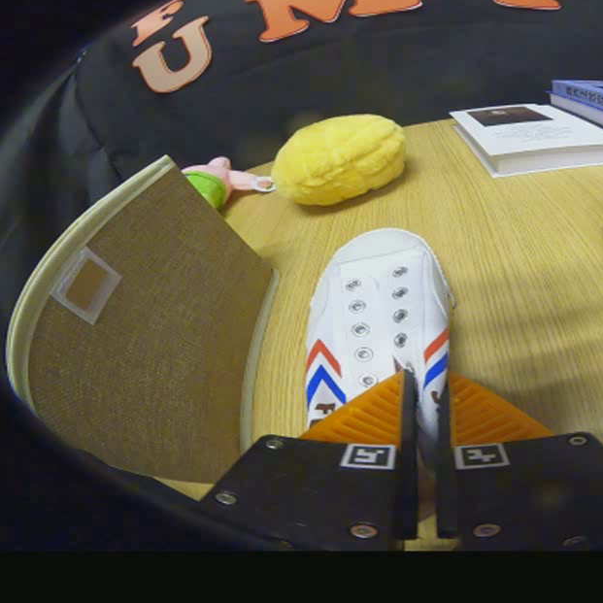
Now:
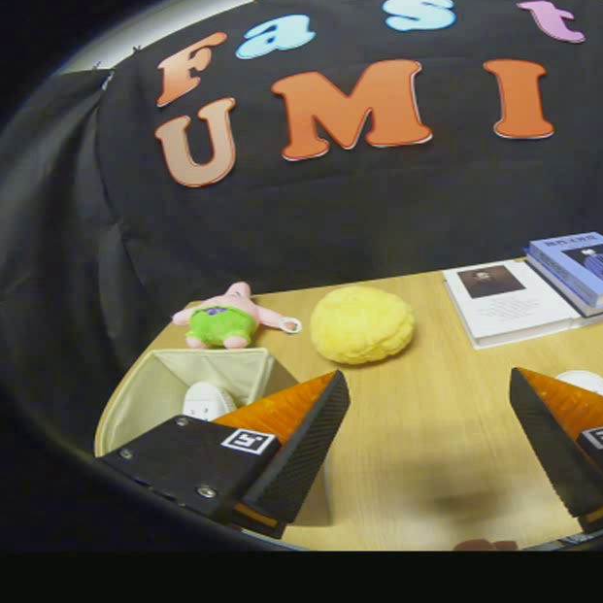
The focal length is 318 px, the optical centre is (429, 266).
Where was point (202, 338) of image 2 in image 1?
hidden
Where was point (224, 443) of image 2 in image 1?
on the gripper
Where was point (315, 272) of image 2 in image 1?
hidden
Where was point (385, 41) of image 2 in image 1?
out of view
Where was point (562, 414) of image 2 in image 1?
on the gripper
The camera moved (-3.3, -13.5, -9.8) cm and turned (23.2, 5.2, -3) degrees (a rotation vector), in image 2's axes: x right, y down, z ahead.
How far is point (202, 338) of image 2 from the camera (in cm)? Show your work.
In image 1: hidden, so can't triangulate
Estimated depth ≈ 45.2 cm
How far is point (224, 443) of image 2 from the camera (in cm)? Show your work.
In image 1: it moves with the camera, so can't triangulate
Estimated depth ≈ 6.5 cm
